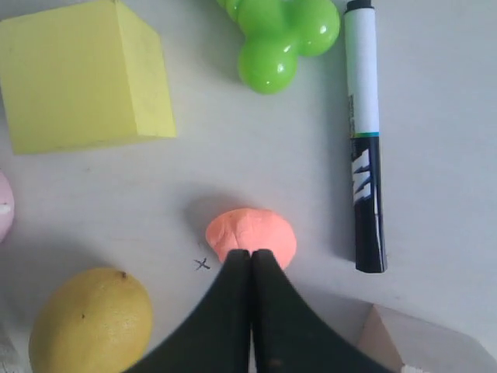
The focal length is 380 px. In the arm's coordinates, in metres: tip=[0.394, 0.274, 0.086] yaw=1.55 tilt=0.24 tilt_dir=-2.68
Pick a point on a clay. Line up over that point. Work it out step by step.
Clay: pixel (251, 231)
Spot straight below the gripper: (266, 210)
Offset right in the image ≈ -0.008 m
Offset up in the image ≈ -0.010 m
Image right, in the arm's axes = (cos(yaw), sin(yaw)) = (cos(1.55), sin(1.55)) = (0.021, 1.000)
Image up, in the arm's axes = (-sin(yaw), cos(yaw)) = (-1.000, 0.021)
Move = offset right × image right + offset up × image up = -0.008 × (0.021, 1.000) + (-0.010) × (-1.000, 0.021) = (0.010, -0.008) m
Target = tip + move = (0.394, 0.274) + (0.010, -0.008) = (0.404, 0.266) m
Length of the move = √(0.010² + (-0.008)²) = 0.013 m
Lined up before moving (within 0.02 m)? 0.013 < 0.02, so yes
